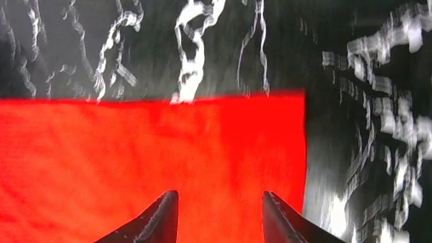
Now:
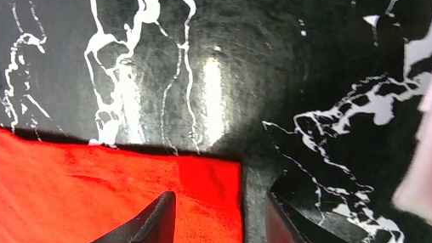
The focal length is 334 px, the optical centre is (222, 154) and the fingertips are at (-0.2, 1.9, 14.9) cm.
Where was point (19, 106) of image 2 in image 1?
[108, 79]
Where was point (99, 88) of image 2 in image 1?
[184, 54]
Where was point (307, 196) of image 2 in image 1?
[359, 119]
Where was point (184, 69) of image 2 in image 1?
[259, 27]
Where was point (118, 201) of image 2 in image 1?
[193, 151]
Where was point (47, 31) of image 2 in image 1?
[144, 12]
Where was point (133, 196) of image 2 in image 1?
[208, 144]
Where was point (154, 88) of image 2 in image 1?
[233, 46]
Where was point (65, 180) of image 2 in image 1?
[144, 139]
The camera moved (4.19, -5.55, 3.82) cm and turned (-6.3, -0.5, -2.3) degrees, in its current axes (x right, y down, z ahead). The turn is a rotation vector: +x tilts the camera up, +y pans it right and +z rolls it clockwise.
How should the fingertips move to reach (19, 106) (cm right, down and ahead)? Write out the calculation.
In image 1: (108, 79)
Lens distortion: small
Corrected for the turn = (108, 79) rotated by (6.3, 0.5, 2.3) degrees = (112, 35)
Parallax in x = 112 − 19 = 93 px
Pixels from centre = 112 − 222 = -110 px
Depth = (focal length × move right − pixels from centre × move ahead) / parallax = (334 × 4.19 − (-110) × 3.82) / 93 = (1399.46 − (-420.2)) / 93 = 1819.66 / 93 = 19.6 cm
Right of the camera ≈ -12.1 cm
Down from the camera ≈ -2.8 cm
Offset = (right, down, depth) − fingertips = (-12.1, -2.8, 19.6) − (-0.2, 1.9, 14.9) = (-11.9, -4.7, 4.7) cm
Between the fingers? no
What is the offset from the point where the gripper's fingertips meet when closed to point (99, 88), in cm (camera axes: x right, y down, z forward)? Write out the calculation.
In image 1: (184, 54)
Lens distortion: small
Corrected for the turn = (184, 54) rotated by (6.3, 0.5, 2.3) degrees = (190, 11)
Parallax in x = 190 − 99 = 91 px
Pixels from centre = 190 − 222 = -32 px
Depth = (focal length × move right − pixels from centre × move ahead) / parallax = (334 × 4.19 − (-32) × 3.82) / 91 = (1399.46 − (-122.24)) / 91 = 1521.7 / 91 = 16.7 cm
Right of the camera = (x − centre x) × depth / focal length = (99 − 222) × 16.7 / 334 = -6.1 cm
Down from the camera = (y − centre y) × depth / focal length = (88 − 154) × 16.7 / 334 = -3.3 cm
Offset = (right, down, depth) − fingertips = (-6.1, -3.3, 16.7) − (-0.2, 1.9, 14.9) = (-5.9, -5.2, 1.8) cm
Between the fingers? no
